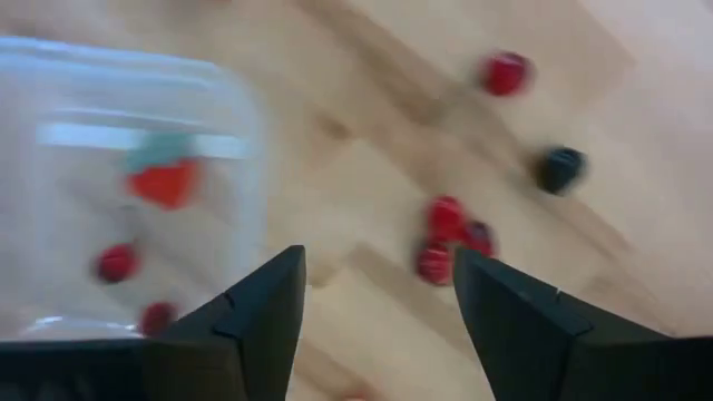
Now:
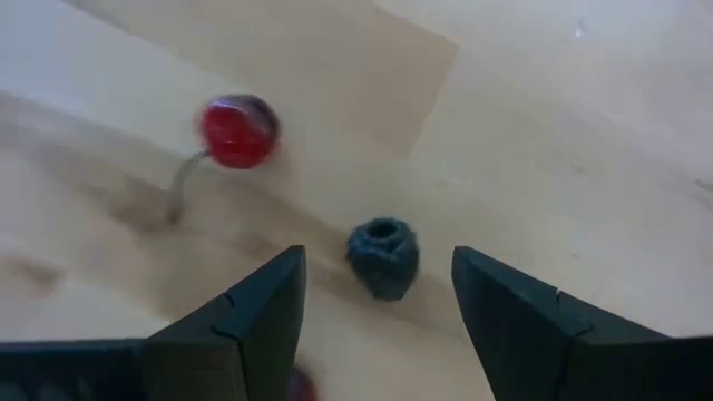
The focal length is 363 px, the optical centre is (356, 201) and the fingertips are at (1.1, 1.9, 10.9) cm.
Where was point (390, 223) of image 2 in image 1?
[572, 150]
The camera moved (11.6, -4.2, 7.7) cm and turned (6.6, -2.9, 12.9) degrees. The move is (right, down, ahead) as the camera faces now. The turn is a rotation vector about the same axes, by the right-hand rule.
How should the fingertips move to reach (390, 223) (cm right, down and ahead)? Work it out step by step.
Same point in image 1: (572, 150)
Lens distortion: small
With the camera's turn undone = (572, 150) rotated by (-6.6, 2.9, -12.9) degrees = (581, 141)
Parallax in x = 581 − 390 = 191 px
Pixels from centre = 581 − 356 = 225 px
Depth = (focal length × move right − pixels from centre × move ahead) ÷ parallax = (363 × 11.6 − 225 × 7.7) ÷ 191 = (4210.8 − 1732.5) ÷ 191 = 2478.3 ÷ 191 = 13.0 cm
Right of the camera = (x − centre x) × depth ÷ focal length = (390 − 356) × 13.0 ÷ 363 = 1.2 cm
Down from the camera = (y − centre y) × depth ÷ focal length = (223 − 201) × 13.0 ÷ 363 = 0.8 cm
From the fingertips = (right, down, depth) − fingertips = (1.2, 0.8, 13.0) − (1.1, 1.9, 10.9) = (0.1, -1.1, 2.1) cm
Would the fingertips close on that exact spot? no
